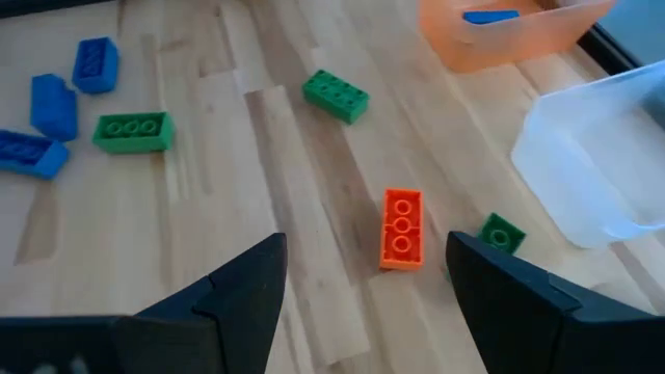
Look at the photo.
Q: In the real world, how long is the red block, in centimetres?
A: 6.7 cm
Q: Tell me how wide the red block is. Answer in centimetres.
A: 3.2 cm
